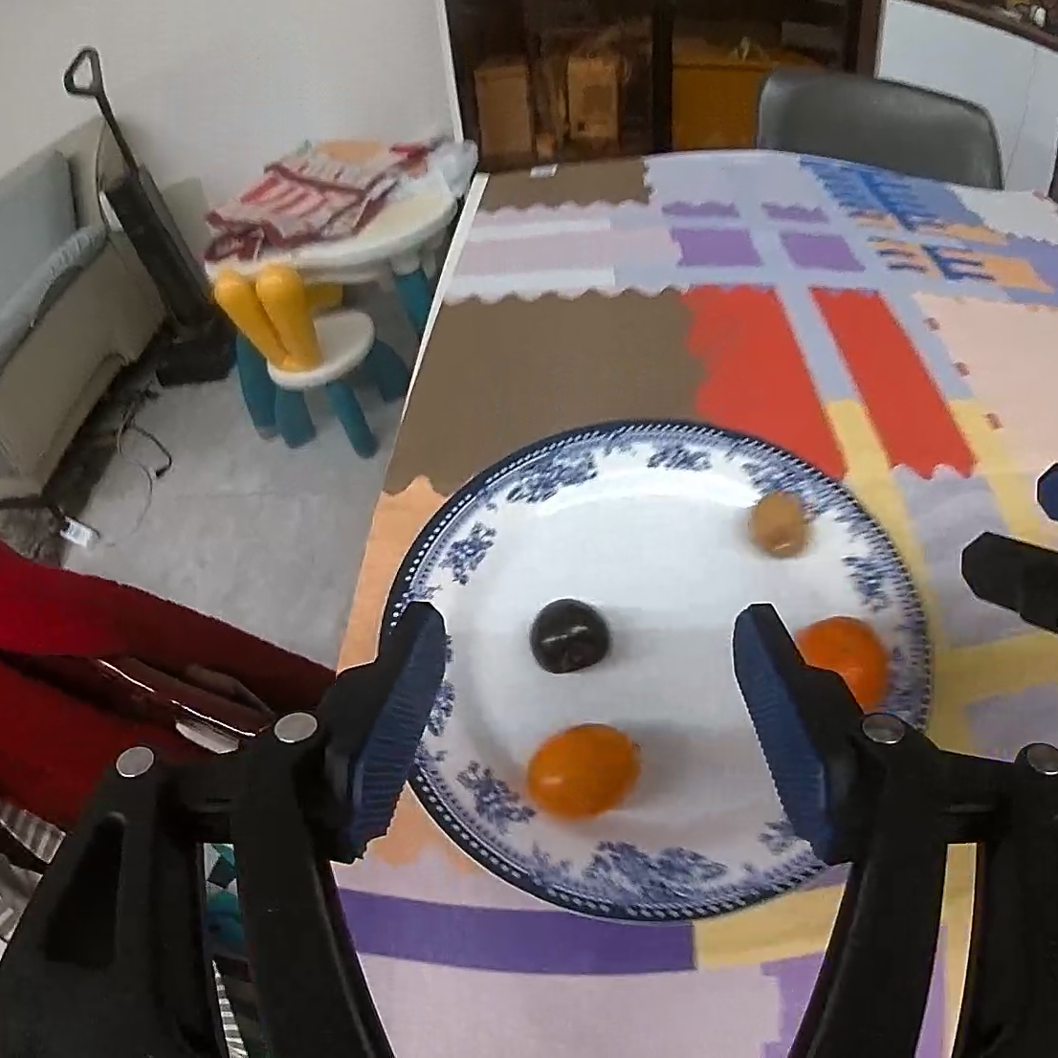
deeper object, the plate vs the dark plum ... plate
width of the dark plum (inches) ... 1
